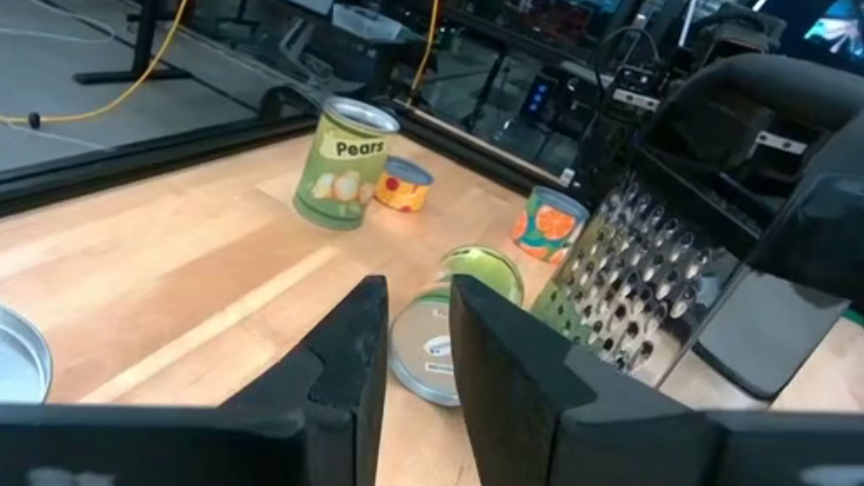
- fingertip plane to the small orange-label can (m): 0.419
